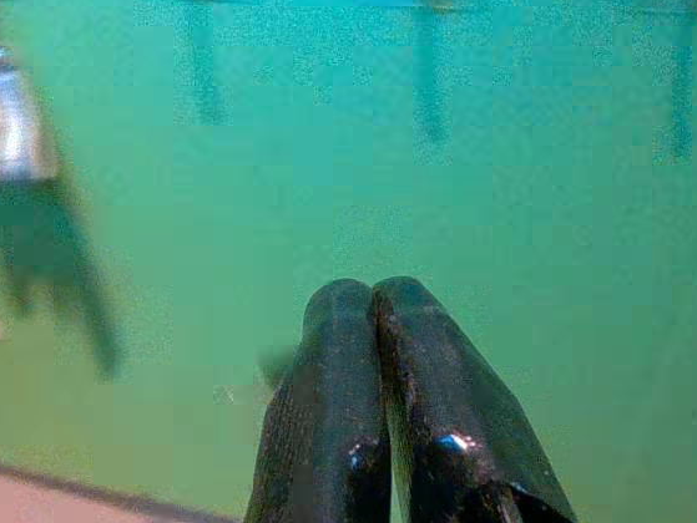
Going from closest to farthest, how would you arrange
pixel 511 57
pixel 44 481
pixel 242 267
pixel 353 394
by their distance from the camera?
pixel 353 394 → pixel 511 57 → pixel 242 267 → pixel 44 481

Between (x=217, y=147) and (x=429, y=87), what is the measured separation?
0.336ft

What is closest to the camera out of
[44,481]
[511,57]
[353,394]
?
[353,394]

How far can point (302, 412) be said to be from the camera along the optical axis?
0.205ft

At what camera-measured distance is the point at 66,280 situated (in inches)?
10.97

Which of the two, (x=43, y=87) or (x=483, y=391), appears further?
(x=43, y=87)

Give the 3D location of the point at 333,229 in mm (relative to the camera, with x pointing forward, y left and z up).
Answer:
(243, 7, 15)

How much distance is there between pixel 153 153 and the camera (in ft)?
0.808

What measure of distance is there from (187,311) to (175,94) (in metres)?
0.112

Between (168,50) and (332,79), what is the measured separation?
7.8 centimetres

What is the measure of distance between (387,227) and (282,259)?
0.181ft

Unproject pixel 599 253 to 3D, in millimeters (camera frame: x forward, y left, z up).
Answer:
(224, -110, 4)

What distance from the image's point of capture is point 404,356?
7.0 centimetres

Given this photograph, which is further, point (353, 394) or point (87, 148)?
point (87, 148)

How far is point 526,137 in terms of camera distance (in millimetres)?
216

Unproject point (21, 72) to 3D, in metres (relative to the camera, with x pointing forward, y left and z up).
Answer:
(0.245, 0.163, 0.094)

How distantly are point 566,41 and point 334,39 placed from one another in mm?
94

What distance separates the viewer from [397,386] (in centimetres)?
7.0

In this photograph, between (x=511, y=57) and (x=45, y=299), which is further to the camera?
(x=45, y=299)

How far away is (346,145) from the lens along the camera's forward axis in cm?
23.0

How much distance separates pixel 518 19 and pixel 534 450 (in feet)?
0.624

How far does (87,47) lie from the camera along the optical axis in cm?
23.6

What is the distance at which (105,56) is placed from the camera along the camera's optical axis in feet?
0.774
